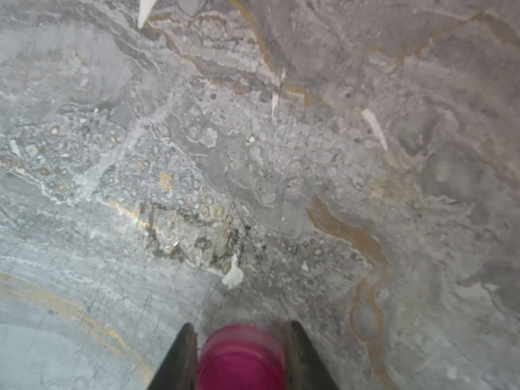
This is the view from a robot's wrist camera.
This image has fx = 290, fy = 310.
**Distance, please: fingertips to the pink lid. (in cm)**
1.0 centimeters

